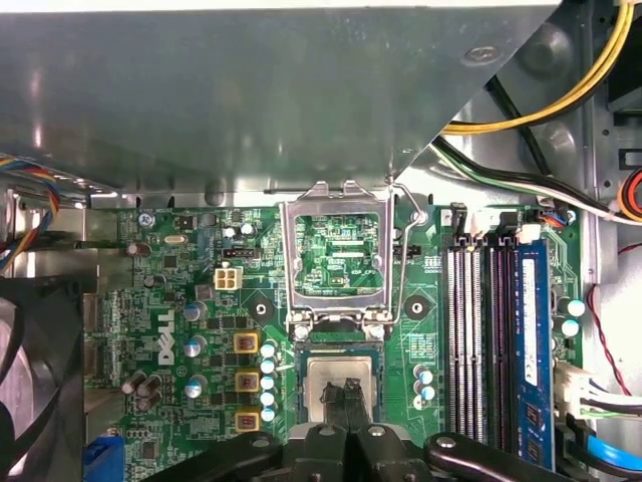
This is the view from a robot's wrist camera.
Question: How far away from the viewer does the spot at pixel x=416, y=421 sit in cm? Roughly is fine.
Answer: The estimated depth of the spot at pixel x=416, y=421 from the camera is 19 centimeters.

Question: Depth to the spot at pixel x=544, y=364, please. In cm, please. Roughly is fine.
Answer: By my estimate, the spot at pixel x=544, y=364 is 16 centimeters from the camera.

Question: How much distance separates the camera from the spot at pixel x=553, y=226 in cm? Roughly is fine.
Answer: The distance from the camera to the spot at pixel x=553, y=226 is 19 centimeters.

Question: Let me know how far beyond the spot at pixel x=437, y=96 the spot at pixel x=191, y=424 sits along the viewing direction. In cm, please. Roughly is fine.
Answer: The difference in camera distance, the spot at pixel x=191, y=424 minus the spot at pixel x=437, y=96, is 11 centimeters.

Question: Along the viewing direction, how far away is the spot at pixel x=145, y=321 in cm? Roughly is fine.
Answer: The camera sees the spot at pixel x=145, y=321 at a depth of 19 centimeters.

Question: Depth to the spot at pixel x=610, y=404, please. In cm, please. Roughly is fine.
Answer: From the lens, the spot at pixel x=610, y=404 is about 16 centimeters away.

